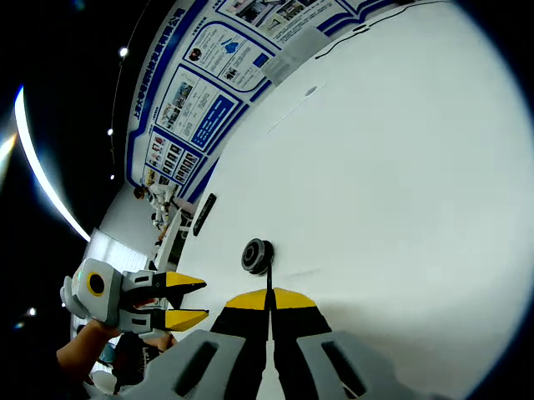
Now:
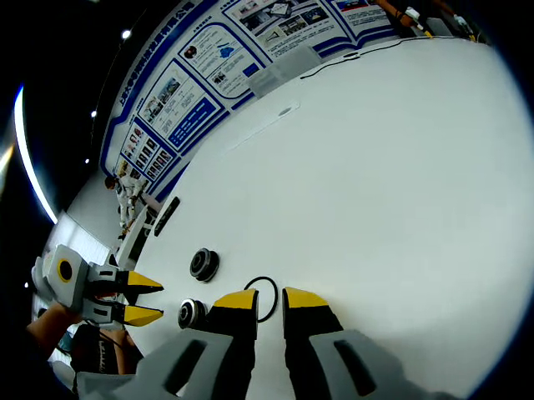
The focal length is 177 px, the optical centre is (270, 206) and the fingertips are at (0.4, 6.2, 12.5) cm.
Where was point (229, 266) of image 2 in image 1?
[285, 255]
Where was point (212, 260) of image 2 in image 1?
[267, 250]
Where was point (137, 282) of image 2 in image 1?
[176, 282]
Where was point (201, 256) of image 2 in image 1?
[254, 247]
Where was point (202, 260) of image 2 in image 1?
[255, 251]
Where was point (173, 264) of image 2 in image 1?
[219, 260]
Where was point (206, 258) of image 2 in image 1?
[260, 249]
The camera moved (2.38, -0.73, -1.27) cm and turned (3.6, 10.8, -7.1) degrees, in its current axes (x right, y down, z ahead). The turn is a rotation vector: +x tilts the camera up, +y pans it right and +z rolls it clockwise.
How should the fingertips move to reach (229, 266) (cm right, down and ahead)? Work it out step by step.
Same point in image 1: (285, 255)
Lens distortion: too large to triangulate
Depth ≈ 19.6 cm
Right of the camera ≈ -4.9 cm
Down from the camera ≈ 7.1 cm
Offset = (right, down, depth) - fingertips = (-4.9, 7.1, 19.6) - (0.4, 6.2, 12.5) = (-5.3, 0.9, 7.1) cm
Between the fingers? no
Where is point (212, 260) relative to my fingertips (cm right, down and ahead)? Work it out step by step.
Same point in image 1: (267, 250)
Lens distortion: too large to triangulate
Depth ≈ 20.3 cm
Right of the camera ≈ -7.2 cm
Down from the camera ≈ 6.7 cm
Offset = (right, down, depth) - fingertips = (-7.2, 6.7, 20.3) - (0.4, 6.2, 12.5) = (-7.6, 0.5, 7.8) cm
Between the fingers? no
